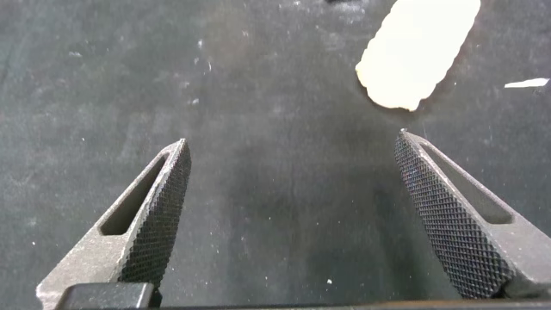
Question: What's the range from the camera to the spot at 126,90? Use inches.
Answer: Around 8.6 inches

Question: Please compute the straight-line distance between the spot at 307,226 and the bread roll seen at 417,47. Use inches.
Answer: Around 5.7 inches

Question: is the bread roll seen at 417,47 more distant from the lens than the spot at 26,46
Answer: No

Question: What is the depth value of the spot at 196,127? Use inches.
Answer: Around 8.2 inches

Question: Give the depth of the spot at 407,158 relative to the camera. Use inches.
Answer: Around 4.3 inches

